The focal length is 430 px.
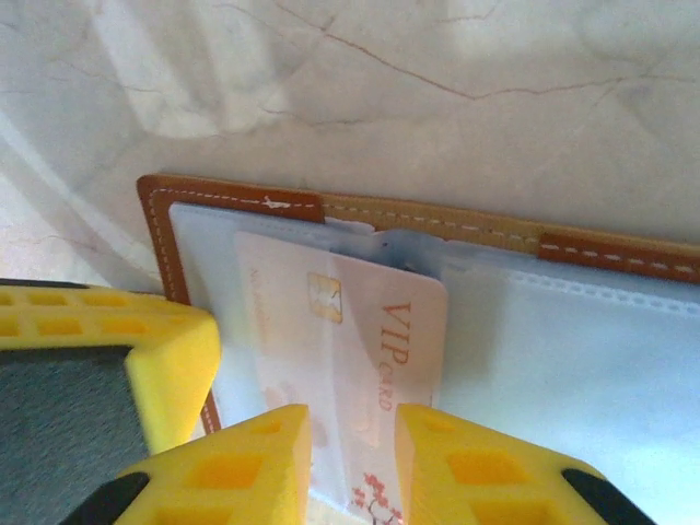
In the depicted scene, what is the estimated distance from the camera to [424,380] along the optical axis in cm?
9.5

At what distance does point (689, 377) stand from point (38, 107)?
172mm

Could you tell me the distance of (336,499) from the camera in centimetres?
13.1

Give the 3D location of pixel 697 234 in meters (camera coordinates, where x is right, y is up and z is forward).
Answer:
(0.055, 0.005, 0.066)

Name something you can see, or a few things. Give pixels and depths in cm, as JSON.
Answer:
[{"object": "white credit card marked VIP", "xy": [373, 328], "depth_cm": 9.5}]

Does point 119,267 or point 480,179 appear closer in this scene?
point 480,179

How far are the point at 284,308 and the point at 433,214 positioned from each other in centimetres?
4.5

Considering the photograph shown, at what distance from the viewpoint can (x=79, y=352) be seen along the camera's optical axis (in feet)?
0.264

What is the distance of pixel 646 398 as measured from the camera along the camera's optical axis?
0.243 feet

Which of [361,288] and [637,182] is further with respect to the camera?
[361,288]

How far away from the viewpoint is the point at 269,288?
105 millimetres

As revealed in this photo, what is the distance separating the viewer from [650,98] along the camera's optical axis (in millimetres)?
62

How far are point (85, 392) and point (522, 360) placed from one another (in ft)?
0.273

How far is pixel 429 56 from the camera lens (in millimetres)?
73

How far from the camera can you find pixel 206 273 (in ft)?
0.380

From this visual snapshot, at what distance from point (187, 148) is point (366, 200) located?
5.1 cm

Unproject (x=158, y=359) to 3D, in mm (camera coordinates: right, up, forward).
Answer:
(-40, -20, 91)

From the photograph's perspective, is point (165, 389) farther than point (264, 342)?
No
